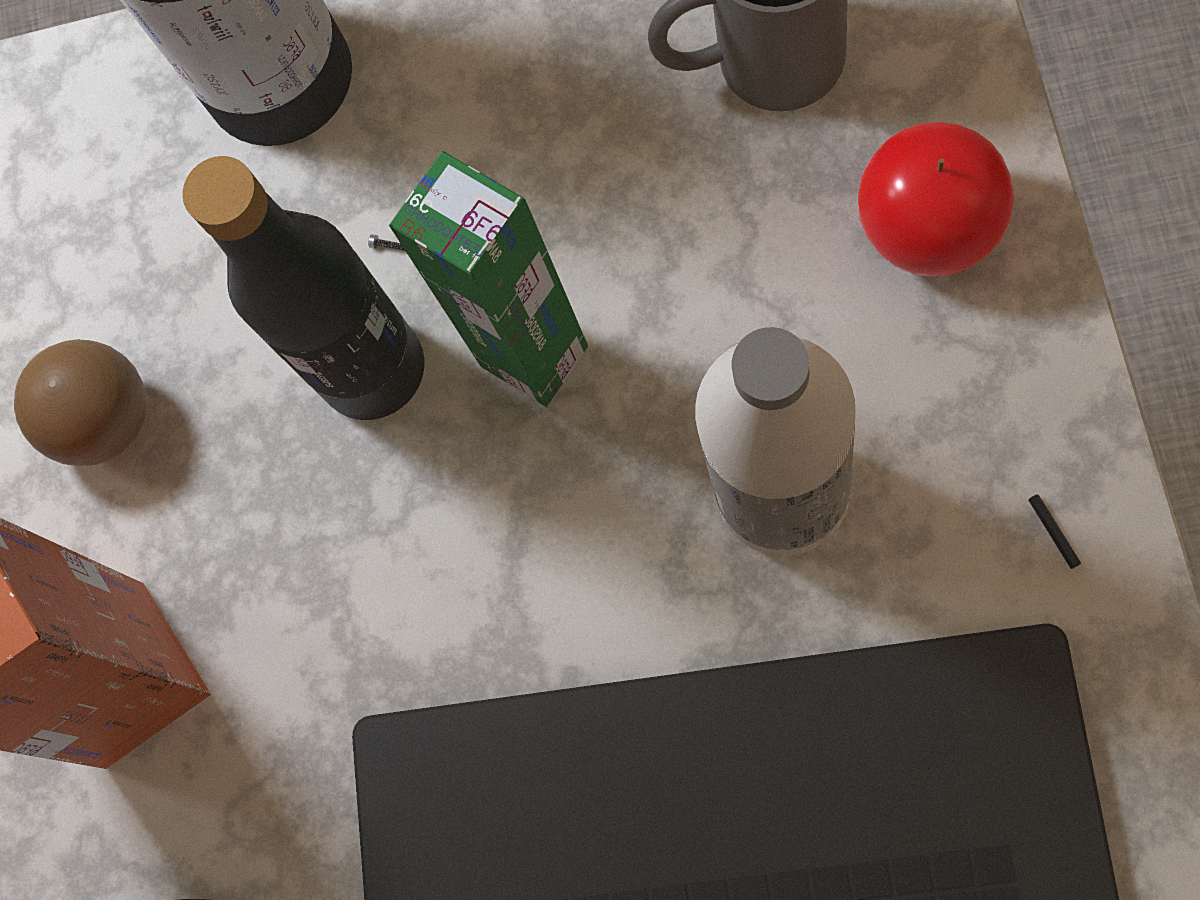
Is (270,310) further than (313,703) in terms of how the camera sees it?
No

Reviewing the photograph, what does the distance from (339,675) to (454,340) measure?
0.615ft

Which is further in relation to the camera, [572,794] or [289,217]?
[572,794]

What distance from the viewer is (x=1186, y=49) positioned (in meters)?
1.814

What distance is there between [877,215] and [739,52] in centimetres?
11.5

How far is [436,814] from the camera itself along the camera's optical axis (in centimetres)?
80.1

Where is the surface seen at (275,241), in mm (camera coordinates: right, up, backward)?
(-137, 88, -690)

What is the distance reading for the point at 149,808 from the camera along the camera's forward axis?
833mm

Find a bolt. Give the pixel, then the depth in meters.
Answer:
(382, 243), 0.893 meters

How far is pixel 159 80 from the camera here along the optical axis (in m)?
0.944

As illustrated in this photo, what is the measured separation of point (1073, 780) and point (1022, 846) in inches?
1.55

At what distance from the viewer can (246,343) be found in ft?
2.931

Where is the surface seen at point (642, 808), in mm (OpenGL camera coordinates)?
(21, -173, -789)

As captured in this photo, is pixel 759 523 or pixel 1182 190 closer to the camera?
pixel 759 523

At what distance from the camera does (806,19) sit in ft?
2.623

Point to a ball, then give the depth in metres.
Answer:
(80,402), 0.828 metres

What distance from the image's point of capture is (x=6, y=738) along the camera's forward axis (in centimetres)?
72.5

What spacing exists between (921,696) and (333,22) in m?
0.479

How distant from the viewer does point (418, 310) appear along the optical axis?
885 mm
